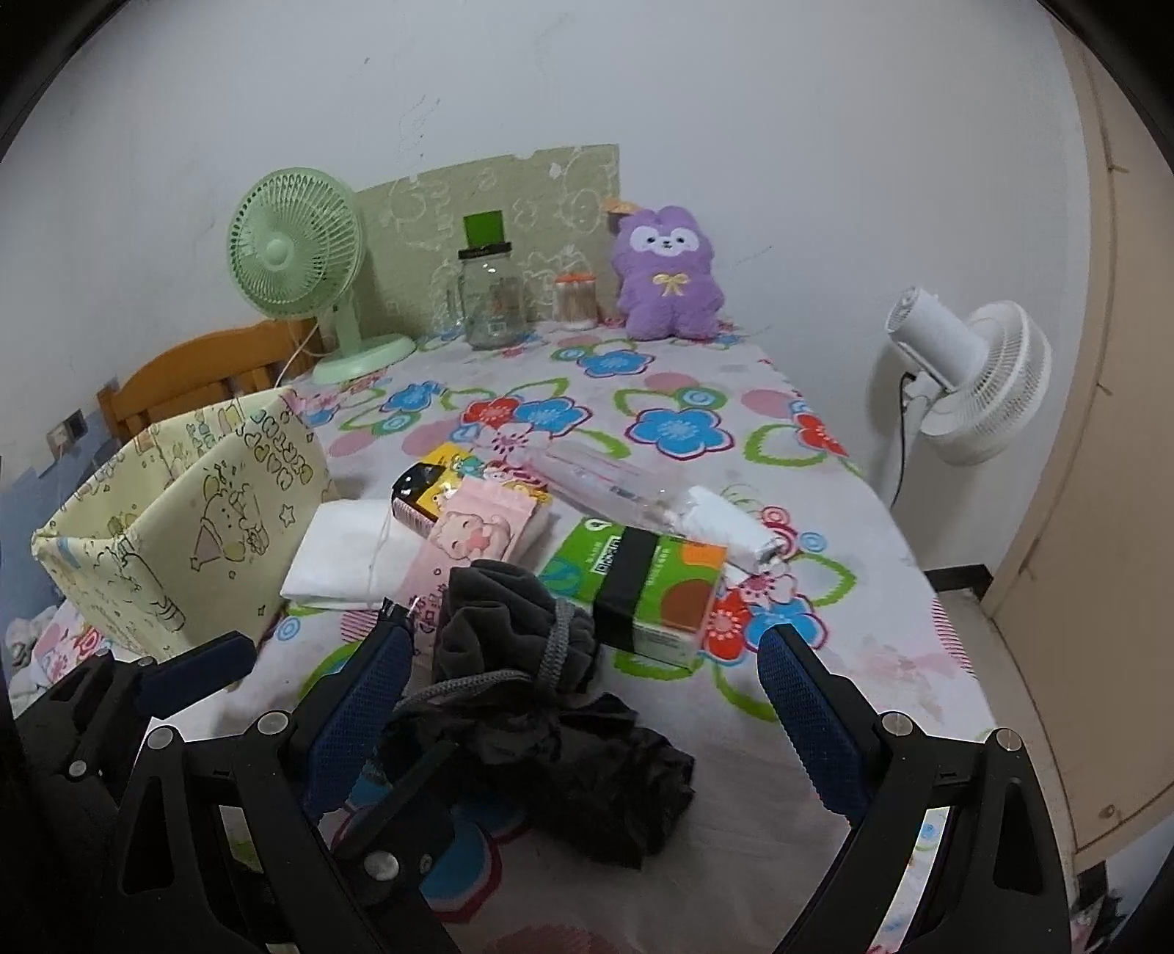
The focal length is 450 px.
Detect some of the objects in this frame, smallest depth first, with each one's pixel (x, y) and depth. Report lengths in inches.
- black plastic bag: [610, 787]; 4.4 in
- green box: [682, 580]; 7.1 in
- pink packet: [482, 519]; 8.1 in
- clear plastic bag: [626, 494]; 9.1 in
- green fan: [296, 246]; 16.0 in
- purple plush toy: [662, 259]; 20.0 in
- glass jar: [489, 285]; 20.5 in

